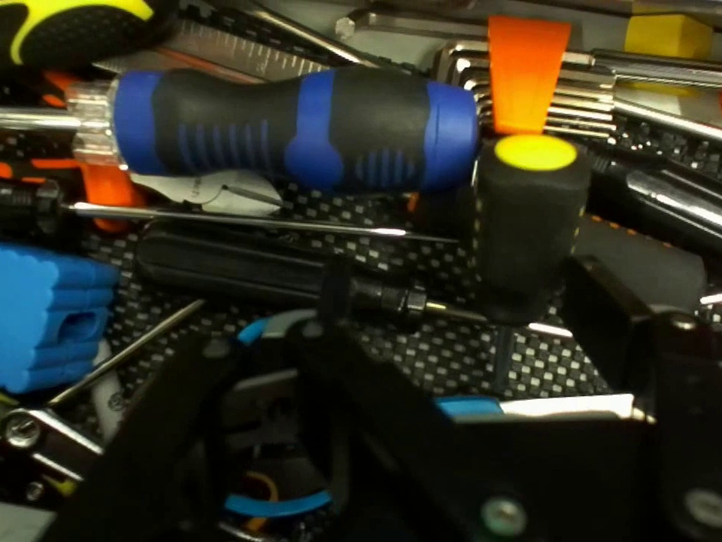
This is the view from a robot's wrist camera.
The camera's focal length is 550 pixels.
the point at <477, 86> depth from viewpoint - 234 millimeters.
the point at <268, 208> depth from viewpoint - 252 millimeters.
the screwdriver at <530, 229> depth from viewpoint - 178 millimeters.
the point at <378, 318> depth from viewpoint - 252 millimeters.
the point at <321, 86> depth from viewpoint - 199 millimeters.
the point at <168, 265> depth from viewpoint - 243 millimeters.
